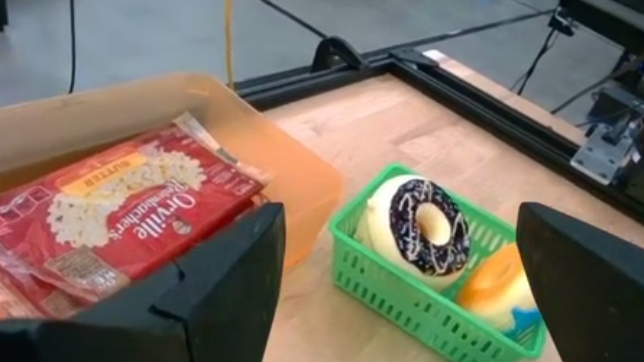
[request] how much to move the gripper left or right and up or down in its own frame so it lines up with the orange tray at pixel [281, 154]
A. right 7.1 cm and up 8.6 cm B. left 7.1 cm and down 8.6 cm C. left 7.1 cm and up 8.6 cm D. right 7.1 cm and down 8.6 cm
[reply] B.
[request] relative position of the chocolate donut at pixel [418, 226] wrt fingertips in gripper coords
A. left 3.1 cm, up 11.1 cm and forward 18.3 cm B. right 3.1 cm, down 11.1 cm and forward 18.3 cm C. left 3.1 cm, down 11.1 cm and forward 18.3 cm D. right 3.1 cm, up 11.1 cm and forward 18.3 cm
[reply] B.
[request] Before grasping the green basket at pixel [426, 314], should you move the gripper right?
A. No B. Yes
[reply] B.
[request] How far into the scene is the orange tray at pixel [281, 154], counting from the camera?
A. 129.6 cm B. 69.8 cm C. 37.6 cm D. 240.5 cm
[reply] C.
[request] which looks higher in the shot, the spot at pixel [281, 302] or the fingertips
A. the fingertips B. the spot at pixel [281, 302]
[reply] A.
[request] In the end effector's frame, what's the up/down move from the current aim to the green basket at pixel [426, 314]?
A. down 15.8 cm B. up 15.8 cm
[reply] A.
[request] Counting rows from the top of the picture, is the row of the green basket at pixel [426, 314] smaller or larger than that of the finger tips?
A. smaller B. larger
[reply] B.
